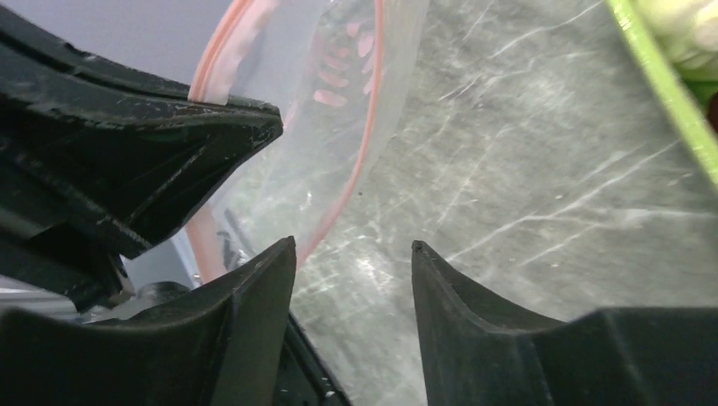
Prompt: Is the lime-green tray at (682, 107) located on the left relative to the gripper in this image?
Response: No

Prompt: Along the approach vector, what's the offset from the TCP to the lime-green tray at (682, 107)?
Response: 69 millimeters

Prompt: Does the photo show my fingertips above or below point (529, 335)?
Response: Above

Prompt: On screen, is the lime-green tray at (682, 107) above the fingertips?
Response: Yes

